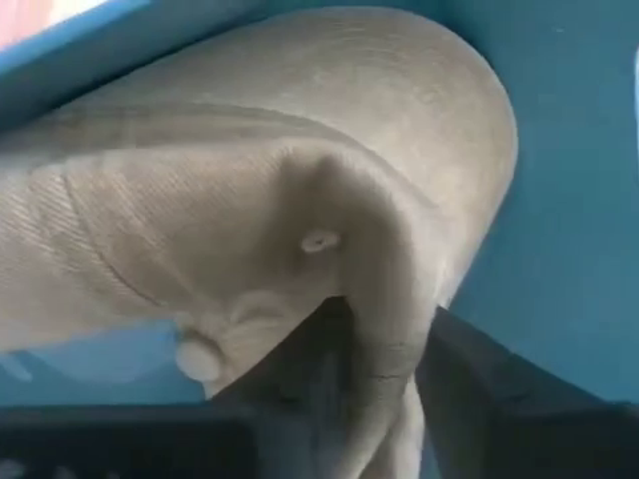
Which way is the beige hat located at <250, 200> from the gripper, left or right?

left

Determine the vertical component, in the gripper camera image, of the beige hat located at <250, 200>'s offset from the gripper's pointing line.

1.3 in up

